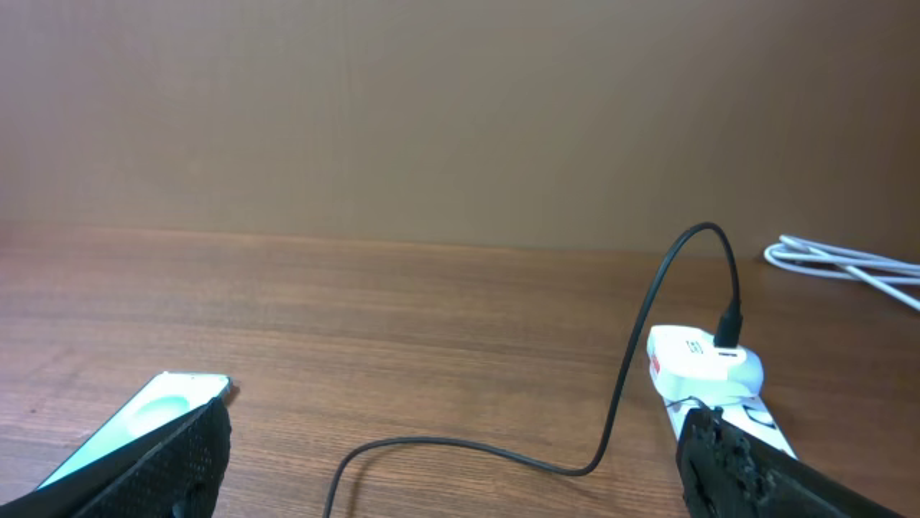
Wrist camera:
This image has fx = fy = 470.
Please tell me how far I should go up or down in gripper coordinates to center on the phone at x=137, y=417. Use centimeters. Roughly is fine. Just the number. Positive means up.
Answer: -18
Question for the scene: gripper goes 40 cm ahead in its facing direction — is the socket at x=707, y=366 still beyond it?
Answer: no
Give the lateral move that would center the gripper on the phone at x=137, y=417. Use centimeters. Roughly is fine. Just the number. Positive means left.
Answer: 24
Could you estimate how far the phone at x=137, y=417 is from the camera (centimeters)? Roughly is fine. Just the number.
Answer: 34
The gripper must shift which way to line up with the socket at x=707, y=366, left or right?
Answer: right
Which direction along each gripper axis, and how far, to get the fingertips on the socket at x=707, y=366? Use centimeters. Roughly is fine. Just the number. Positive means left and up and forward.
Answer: (-17, -13, 19)
